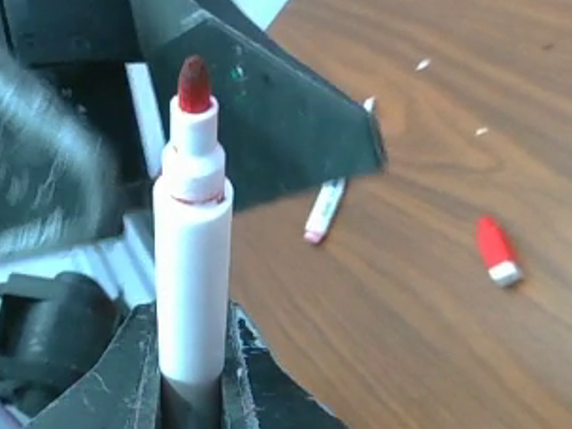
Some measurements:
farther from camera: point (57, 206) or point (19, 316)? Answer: Point (19, 316).
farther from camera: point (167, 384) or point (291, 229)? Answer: Point (291, 229).
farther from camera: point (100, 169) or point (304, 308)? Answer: Point (304, 308).
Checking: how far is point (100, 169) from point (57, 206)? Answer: 0.5 inches.
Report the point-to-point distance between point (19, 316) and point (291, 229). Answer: 8.0 inches.
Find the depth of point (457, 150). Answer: 18.3 inches.
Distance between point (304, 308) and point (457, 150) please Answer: 5.4 inches.
